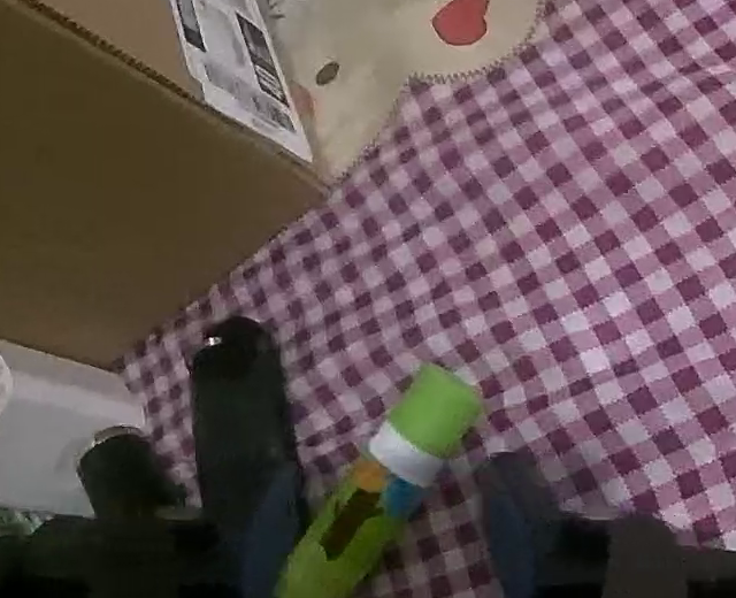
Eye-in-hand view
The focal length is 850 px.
Please tell me the depth of the black cylinder near 123,482 as seen from the camera. In mm, please. Roughly is fine. Say it as you would aloud.
Two hundred six millimetres.
Give the pixel coordinates of the green glue stick.
388,499
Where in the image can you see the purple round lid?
Purple round lid not found.
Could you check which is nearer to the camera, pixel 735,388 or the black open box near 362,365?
Not in the image.
